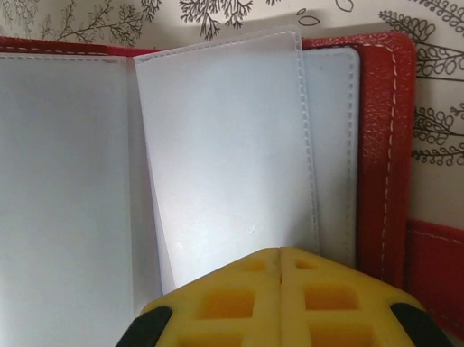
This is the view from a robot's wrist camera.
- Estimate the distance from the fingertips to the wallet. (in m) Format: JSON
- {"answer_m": 0.049}
